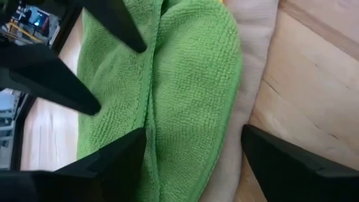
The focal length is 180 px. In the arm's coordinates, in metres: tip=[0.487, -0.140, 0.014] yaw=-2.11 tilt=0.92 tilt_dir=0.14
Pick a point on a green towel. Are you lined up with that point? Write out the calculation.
Green towel: at (190, 84)
Spot straight below the gripper: (197, 134)
Error right in the image: about 0.001 m
Error up in the image: about 0.030 m
Image right, in the arm's axes = (cos(yaw), sin(yaw)) = (cos(-2.11), sin(-2.11)) = (-0.513, -0.858)
Image up, in the arm's axes = (-sin(yaw), cos(yaw)) = (0.858, -0.513)
Move = error right * image right + error up * image up = 0.001 * (-0.513, -0.858) + 0.030 * (0.858, -0.513) = (0.025, -0.016) m
New position = tip + move = (0.487, -0.140) + (0.025, -0.016) = (0.512, -0.156) m
Distance to move = sqrt(0.025^2 + (-0.016)^2) = 0.030 m
Lined up (within 0.02 m)? 0.030 >= 0.02, so no
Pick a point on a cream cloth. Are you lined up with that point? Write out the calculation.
Cream cloth: at (252, 56)
Spot straight below the gripper: (197, 134)
Error right in the image: about 0.034 m
Error up in the image: about 0.049 m
Image right, in the arm's axes = (cos(yaw), sin(yaw)) = (cos(-2.11), sin(-2.11)) = (-0.513, -0.858)
Image up, in the arm's axes = (-sin(yaw), cos(yaw)) = (0.858, -0.513)
Move = error right * image right + error up * image up = 0.034 * (-0.513, -0.858) + 0.049 * (0.858, -0.513) = (0.025, -0.054) m
New position = tip + move = (0.487, -0.140) + (0.025, -0.054) = (0.512, -0.194) m
Distance to move = sqrt(0.025^2 + (-0.054)^2) = 0.060 m
Lined up (within 0.02 m)? 0.060 >= 0.02, so no
